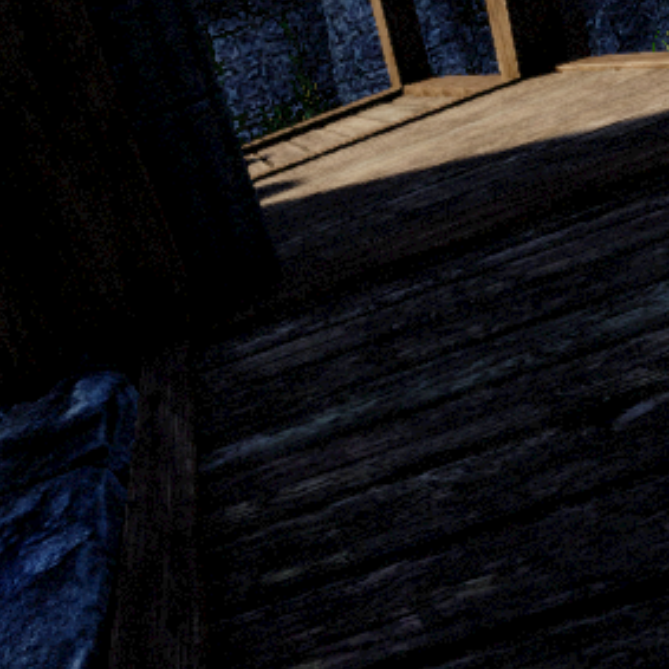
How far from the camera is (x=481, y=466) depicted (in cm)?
142

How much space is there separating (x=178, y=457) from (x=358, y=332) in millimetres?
710

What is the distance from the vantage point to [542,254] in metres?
2.35

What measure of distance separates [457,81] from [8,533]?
6.39 metres

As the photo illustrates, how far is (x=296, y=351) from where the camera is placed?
2211mm

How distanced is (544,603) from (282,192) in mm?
3845

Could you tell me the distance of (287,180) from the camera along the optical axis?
198 inches

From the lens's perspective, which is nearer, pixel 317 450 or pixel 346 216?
pixel 317 450

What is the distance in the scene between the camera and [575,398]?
1.56 m

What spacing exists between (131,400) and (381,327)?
0.78 m

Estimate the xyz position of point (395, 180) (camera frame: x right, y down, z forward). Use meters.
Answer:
(0.27, -0.75, 3.93)

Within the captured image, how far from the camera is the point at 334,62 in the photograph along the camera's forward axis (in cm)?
2407

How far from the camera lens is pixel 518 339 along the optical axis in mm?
1872

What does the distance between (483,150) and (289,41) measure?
23.1 m

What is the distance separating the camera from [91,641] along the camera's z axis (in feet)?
4.33

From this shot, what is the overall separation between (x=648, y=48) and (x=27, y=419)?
25.7 metres

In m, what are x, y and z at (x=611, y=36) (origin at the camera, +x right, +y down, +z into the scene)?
(7.64, -8.44, 24.16)

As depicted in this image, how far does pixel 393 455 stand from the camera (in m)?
1.54

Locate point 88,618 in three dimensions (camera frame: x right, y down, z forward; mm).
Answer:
(-479, 554, 1376)
